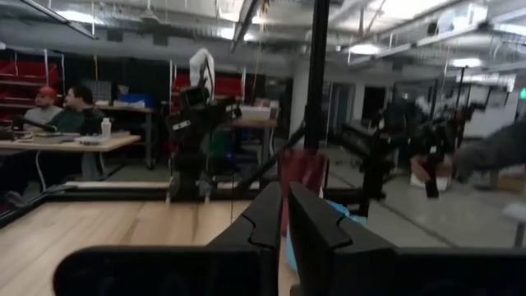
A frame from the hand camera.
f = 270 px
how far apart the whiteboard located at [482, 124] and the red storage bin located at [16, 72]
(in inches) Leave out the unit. 275.1
